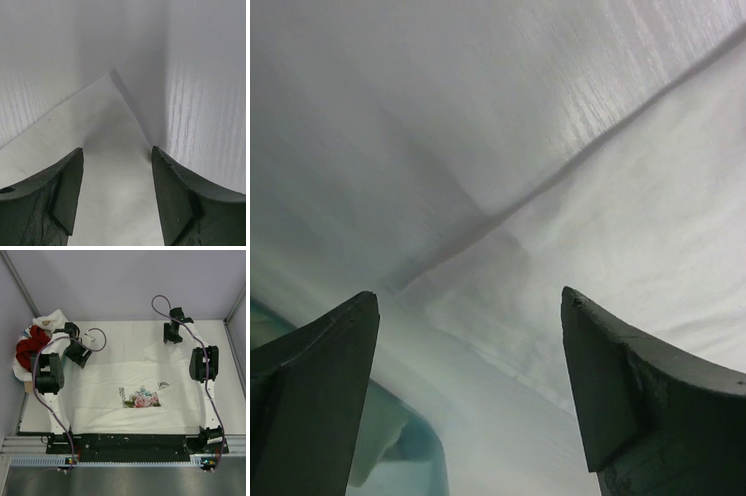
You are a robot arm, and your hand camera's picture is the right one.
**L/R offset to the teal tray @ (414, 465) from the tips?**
2.8 centimetres left

